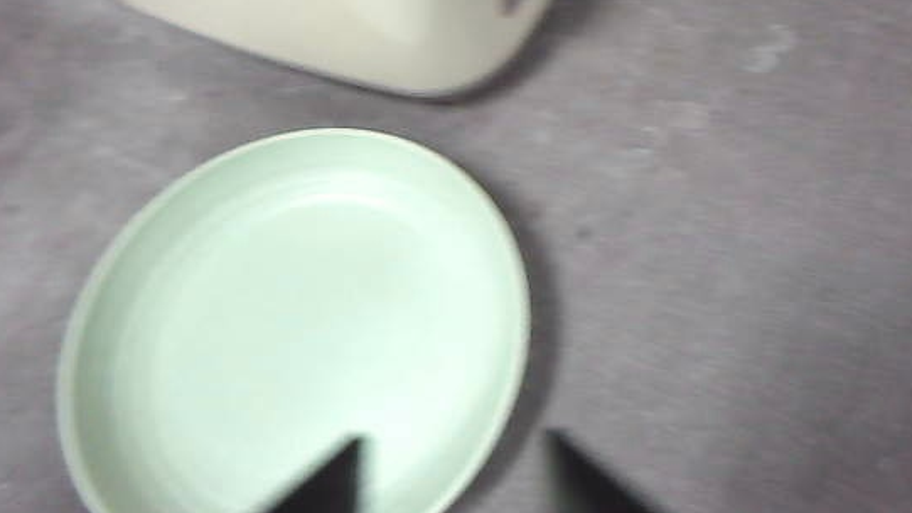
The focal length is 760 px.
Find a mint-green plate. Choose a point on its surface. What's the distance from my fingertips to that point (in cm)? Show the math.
Where the fingertips would meet: pixel (457, 455), depth ≈ 12.3 cm
Mint-green plate: pixel (321, 291), depth ≈ 34.9 cm
Forward = object depth − fingertip depth = 34.9 − 12.3 = 22.6 cm
Right of the fingertips ≈ -6.1 cm
Down from the fingertips ≈ -2.1 cm
Straight-line distance = √(forward² + right² + down²) = √(22.6² + (-6.1)² + (-2.1)²) = 23.5 cm
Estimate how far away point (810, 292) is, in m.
0.31
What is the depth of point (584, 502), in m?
0.10
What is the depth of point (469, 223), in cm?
33.5
